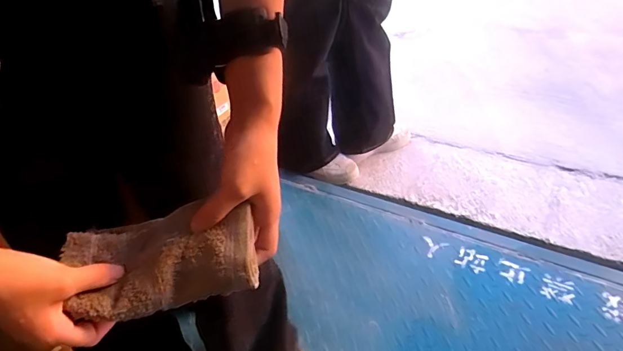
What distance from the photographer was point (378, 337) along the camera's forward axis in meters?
0.804

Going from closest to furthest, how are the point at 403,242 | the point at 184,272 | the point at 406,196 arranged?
the point at 184,272, the point at 403,242, the point at 406,196

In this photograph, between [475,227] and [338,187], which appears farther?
[338,187]

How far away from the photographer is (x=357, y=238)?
3.399 feet

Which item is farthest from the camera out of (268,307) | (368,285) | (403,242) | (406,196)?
(406,196)

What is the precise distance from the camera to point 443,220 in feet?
3.474

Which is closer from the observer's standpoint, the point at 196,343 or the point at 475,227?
the point at 196,343

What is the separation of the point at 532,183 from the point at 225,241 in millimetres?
1107

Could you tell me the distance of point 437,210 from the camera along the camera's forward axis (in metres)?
1.120

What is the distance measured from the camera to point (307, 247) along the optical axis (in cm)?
101.8

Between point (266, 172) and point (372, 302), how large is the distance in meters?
0.632

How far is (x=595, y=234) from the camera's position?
1006 mm

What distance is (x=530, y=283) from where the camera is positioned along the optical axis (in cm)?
87.9

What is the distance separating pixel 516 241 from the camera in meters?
0.986

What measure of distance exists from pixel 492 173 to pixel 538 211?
184mm

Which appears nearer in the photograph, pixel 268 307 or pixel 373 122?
pixel 268 307

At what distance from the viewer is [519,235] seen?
39.91 inches

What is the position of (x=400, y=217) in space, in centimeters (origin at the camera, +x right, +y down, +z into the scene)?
(24.0, 11.3, 108.5)

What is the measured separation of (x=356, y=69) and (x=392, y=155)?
0.338 m

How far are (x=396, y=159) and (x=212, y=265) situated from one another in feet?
3.572

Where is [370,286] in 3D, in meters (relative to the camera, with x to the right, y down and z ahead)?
(0.133, 0.250, 0.910)

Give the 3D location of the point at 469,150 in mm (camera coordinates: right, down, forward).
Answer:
(532, -84, 1358)

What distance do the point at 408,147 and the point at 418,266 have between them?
54.7 centimetres
